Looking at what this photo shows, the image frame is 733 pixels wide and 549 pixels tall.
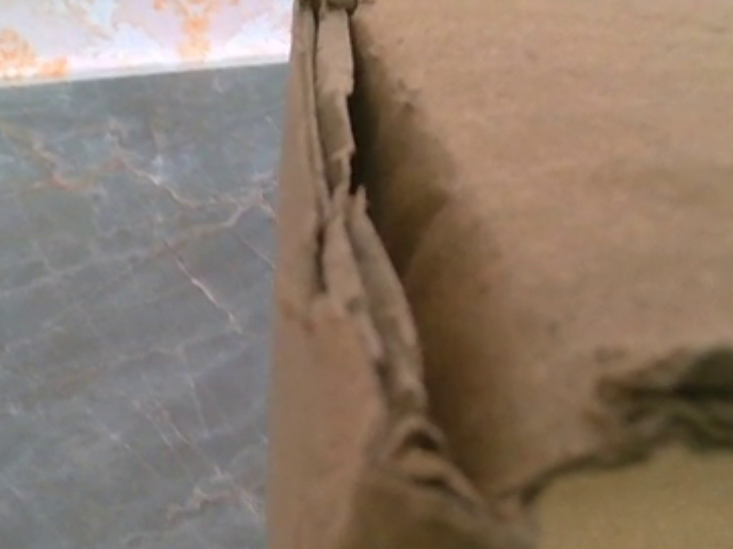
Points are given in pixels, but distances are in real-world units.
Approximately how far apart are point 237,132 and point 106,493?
141 mm

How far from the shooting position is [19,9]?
0.919 ft

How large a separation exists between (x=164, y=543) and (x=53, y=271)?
0.09 metres

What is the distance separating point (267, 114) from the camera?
290 millimetres

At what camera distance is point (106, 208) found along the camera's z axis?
0.24 meters

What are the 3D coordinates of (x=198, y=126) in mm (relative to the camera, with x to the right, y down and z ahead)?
(-59, -52, 278)

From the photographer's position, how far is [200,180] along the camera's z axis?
0.26 metres

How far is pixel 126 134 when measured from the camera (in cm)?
26.8

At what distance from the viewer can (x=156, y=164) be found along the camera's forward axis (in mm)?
262

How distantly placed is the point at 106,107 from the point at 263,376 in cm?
12.1

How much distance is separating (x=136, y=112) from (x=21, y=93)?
4.0 cm

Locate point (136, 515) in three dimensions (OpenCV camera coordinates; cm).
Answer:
(-5.5, 5.8, 18.4)

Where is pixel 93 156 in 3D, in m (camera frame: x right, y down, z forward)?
(-0.090, -0.039, 0.258)

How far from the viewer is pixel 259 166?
0.890 feet

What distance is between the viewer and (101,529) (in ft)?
0.59

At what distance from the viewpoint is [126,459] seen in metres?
0.19

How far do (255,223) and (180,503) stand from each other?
98 mm
